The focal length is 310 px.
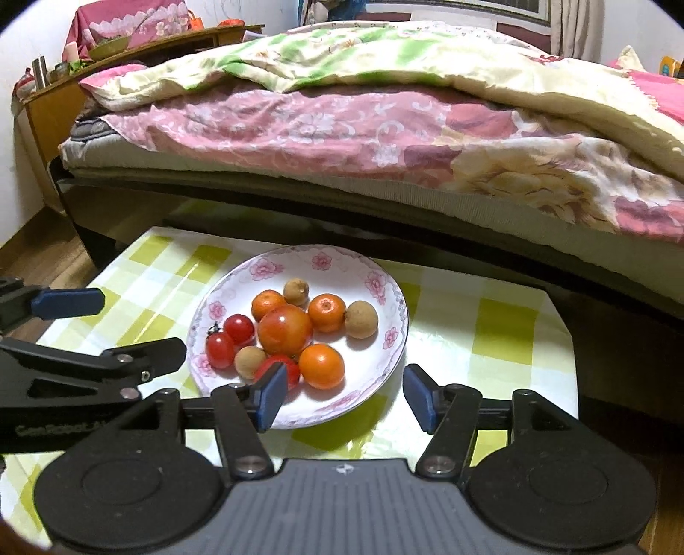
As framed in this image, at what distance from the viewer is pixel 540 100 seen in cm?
19.2

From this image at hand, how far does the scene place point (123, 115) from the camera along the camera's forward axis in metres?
0.388

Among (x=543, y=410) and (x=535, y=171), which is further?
(x=535, y=171)

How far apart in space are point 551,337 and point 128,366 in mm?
303

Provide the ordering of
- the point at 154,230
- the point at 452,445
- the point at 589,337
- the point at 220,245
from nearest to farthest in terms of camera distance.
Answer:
1. the point at 452,445
2. the point at 589,337
3. the point at 220,245
4. the point at 154,230

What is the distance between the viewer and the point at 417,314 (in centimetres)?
27.7

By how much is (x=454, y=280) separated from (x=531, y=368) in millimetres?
105

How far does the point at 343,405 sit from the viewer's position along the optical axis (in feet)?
0.657

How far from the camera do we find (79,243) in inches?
35.75

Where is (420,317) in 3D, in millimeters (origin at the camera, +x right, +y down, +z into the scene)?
(67, 18, 275)

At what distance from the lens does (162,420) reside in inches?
2.67

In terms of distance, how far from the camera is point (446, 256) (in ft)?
0.906

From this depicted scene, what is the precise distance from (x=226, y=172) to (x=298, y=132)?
0.136 meters

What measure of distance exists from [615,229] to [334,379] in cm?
23.7

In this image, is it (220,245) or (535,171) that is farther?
(220,245)

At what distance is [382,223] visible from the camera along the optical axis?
0.942ft

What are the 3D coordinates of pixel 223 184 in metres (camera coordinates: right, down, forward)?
(-0.143, -0.135, 0.346)

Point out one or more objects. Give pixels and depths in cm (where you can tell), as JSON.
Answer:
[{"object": "wooden desk", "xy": [56, 106]}, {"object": "white floral plate", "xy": [376, 273], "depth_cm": 27.8}, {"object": "large orange-red tomato", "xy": [284, 329], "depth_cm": 23.2}, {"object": "green-checked cloth", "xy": [491, 333], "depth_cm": 25.5}]
